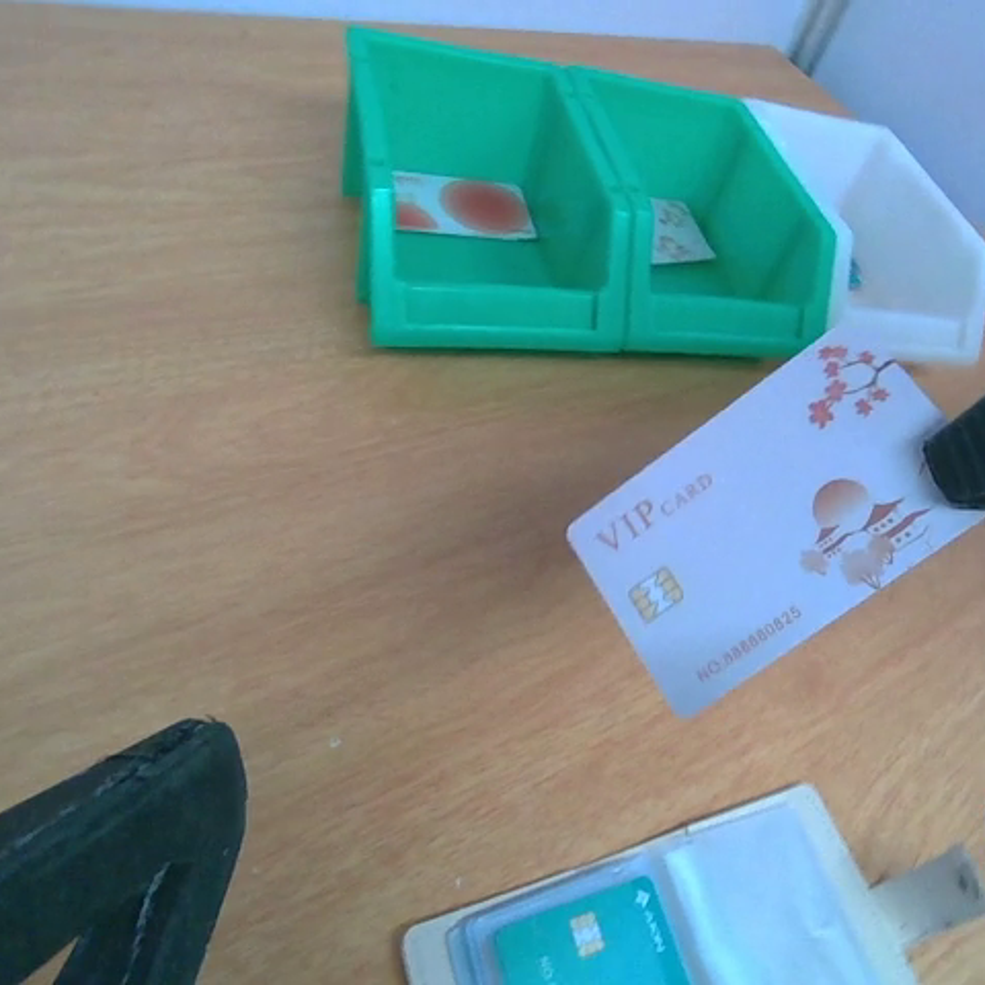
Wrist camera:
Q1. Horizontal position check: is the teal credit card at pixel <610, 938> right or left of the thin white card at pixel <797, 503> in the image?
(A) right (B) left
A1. (B)

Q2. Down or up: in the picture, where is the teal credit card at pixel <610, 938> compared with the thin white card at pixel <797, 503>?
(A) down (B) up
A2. (A)

